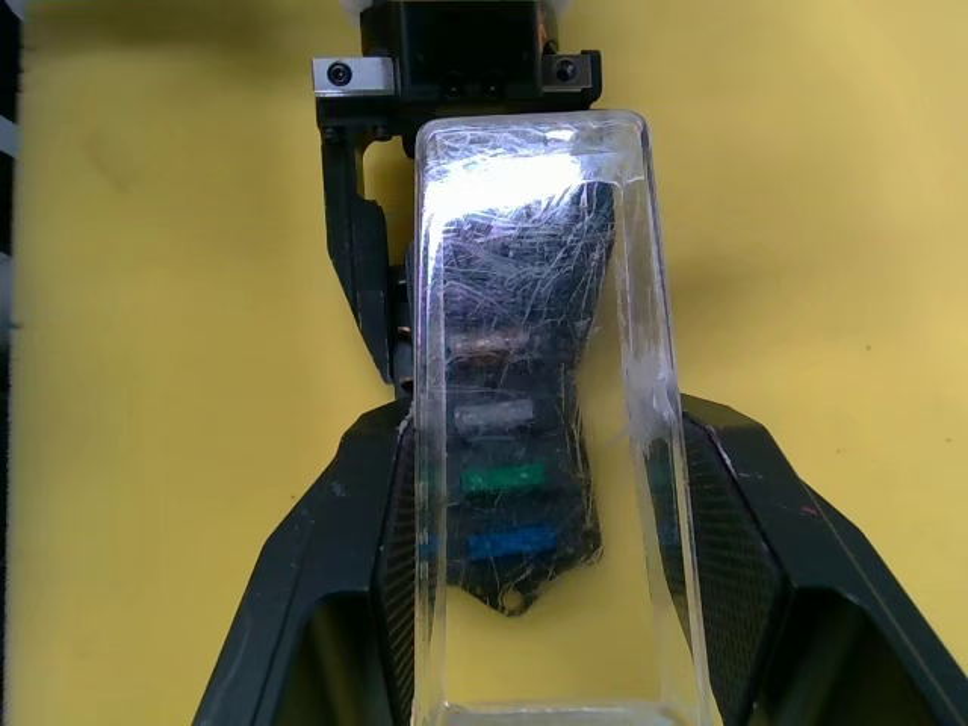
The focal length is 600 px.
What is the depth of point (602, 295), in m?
0.095
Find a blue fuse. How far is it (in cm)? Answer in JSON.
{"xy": [481, 548], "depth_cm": 9.0}
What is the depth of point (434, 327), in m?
0.092
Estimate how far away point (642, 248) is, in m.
0.095
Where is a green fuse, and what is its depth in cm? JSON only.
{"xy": [525, 477], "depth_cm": 9.0}
